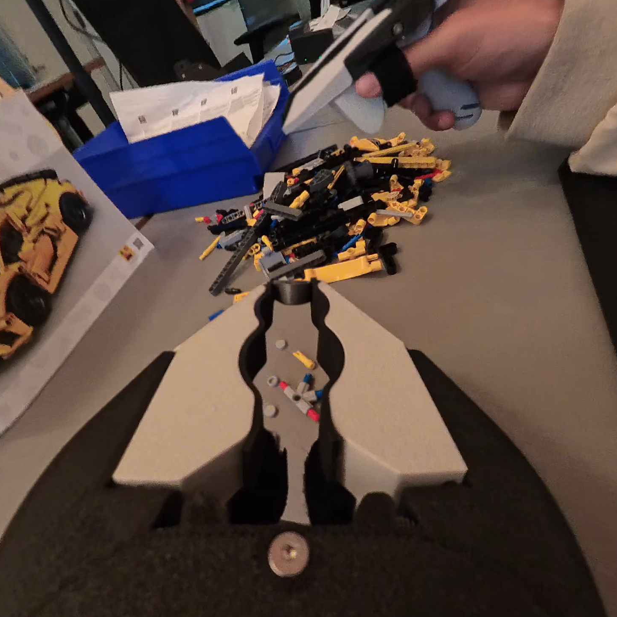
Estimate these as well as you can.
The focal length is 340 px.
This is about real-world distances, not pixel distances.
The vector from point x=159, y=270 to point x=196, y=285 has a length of 7.6 centimeters.
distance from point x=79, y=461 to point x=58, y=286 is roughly 34.8 centimeters
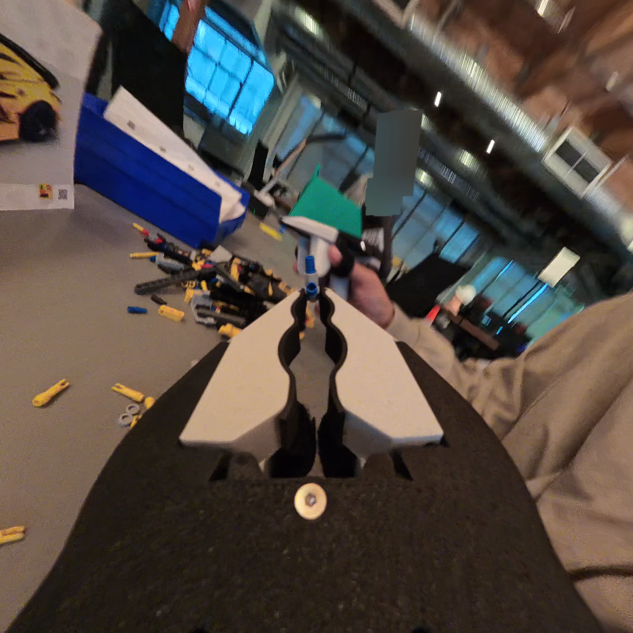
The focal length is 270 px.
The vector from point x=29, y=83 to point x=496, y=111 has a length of 397.0 centimeters.
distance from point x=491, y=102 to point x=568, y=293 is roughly 396.9 centimeters
